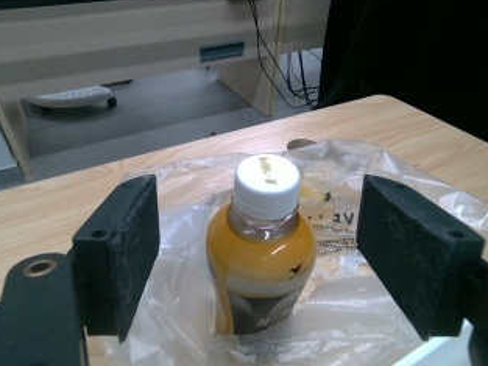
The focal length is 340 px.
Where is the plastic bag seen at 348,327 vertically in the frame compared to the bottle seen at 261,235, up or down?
down
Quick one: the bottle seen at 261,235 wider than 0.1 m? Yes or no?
no
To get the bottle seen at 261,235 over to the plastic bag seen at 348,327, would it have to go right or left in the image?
right
